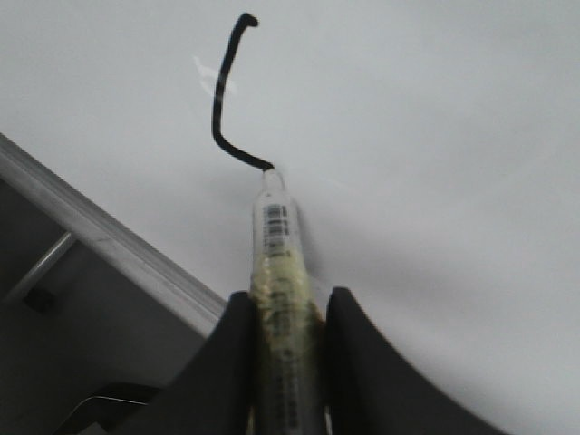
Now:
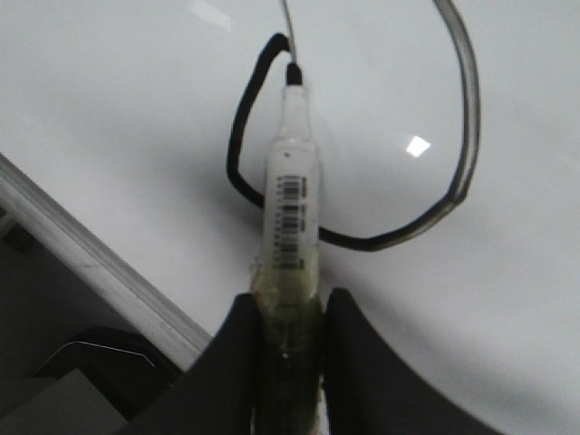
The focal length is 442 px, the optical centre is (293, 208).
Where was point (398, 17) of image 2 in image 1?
out of view
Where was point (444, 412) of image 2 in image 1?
on the gripper
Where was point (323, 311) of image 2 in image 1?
on the gripper
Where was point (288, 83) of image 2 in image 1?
moved
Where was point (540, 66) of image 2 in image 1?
out of view
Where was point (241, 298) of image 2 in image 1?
on the gripper
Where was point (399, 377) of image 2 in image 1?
on the gripper
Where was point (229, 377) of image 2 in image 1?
on the gripper
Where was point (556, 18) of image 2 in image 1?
out of view
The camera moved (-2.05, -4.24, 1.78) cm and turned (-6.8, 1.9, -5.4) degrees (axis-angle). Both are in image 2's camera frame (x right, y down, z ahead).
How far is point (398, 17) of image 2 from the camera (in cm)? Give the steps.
In image 1: out of view, so can't triangulate
Depth by eye ≈ 10.8 cm
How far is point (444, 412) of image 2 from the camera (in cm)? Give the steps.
In image 1: it moves with the camera, so can't triangulate
Depth by eye ≈ 6.5 cm
